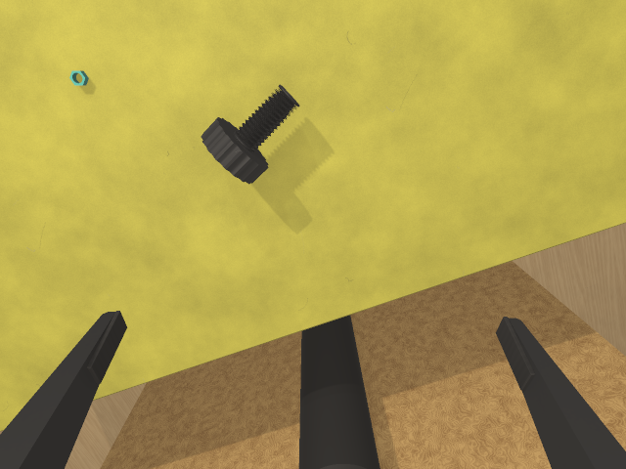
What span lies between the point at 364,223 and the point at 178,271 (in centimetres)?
16.3

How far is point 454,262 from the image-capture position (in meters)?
0.337

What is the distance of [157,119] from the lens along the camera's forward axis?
29.2cm

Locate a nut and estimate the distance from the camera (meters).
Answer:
(74,79), 0.279 meters

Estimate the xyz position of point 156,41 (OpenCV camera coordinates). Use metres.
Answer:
(-0.109, -0.135, 0.274)

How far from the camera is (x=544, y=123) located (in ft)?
0.976

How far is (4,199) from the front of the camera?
31.2cm

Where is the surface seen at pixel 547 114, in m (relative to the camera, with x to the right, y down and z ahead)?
(0.176, -0.090, 0.295)

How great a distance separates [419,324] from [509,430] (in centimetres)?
25.2

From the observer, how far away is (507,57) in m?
0.281

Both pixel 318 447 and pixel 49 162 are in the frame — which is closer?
pixel 49 162

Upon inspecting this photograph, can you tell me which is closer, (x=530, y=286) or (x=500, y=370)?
(x=500, y=370)

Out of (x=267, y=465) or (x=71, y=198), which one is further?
(x=267, y=465)

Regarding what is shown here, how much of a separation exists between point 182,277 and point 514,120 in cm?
29.4

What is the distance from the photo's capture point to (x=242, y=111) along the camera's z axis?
291 mm

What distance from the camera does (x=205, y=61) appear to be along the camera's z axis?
0.279m

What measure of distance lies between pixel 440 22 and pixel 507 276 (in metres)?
0.593

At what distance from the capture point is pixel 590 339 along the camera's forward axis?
1.796 feet

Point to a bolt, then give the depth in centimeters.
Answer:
(248, 137), 26.7 centimeters
